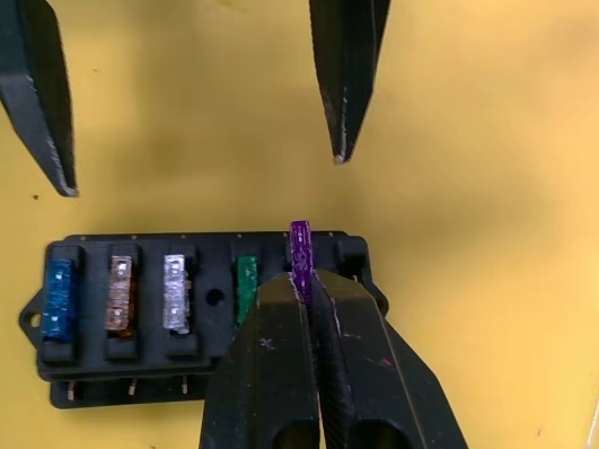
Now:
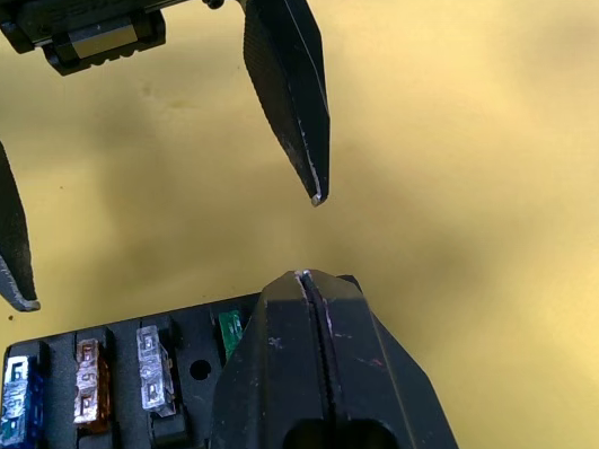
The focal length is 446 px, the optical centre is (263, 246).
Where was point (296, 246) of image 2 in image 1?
[309, 183]
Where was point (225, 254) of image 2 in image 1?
[242, 173]
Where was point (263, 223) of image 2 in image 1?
[284, 153]
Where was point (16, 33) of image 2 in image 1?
out of view
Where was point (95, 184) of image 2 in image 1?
[130, 68]
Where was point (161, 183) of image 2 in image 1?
[196, 85]
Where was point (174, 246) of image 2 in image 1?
[197, 153]
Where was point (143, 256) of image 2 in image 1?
[167, 156]
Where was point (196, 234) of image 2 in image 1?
[220, 146]
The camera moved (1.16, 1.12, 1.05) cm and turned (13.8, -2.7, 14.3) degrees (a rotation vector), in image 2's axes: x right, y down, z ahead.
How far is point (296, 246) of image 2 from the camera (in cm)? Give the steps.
Same point in image 1: (309, 183)
Lens distortion: small
Without the rotation = (309, 183) rotated by (-13.8, 2.7, -14.3) degrees = (326, 278)
Disparity in y = 278 - 246 = 32 px
Pixels from centre = 278 - 246 = 32 px
Depth = (focal length × move down - pixels from centre × move ahead) / disparity = (446 × 1.12 - 32 × 1.05) / 32 = (499.52 - 33.6) / 32 = 465.92 / 32 = 14.6 cm
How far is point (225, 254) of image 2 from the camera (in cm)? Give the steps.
Same point in image 1: (242, 173)
Lens distortion: small
Without the rotation = (242, 173) rotated by (-13.8, 2.7, -14.3) degrees = (259, 285)
Disparity in x = 259 - 225 = 34 px
Pixels from centre = 259 - 263 = -4 px
Depth = (focal length × move right - pixels from centre × move ahead) / disparity = (446 × 1.16 - (-4) × 1.05) / 34 = (517.36 - (-4.2)) / 34 = 521.56 / 34 = 15.3 cm
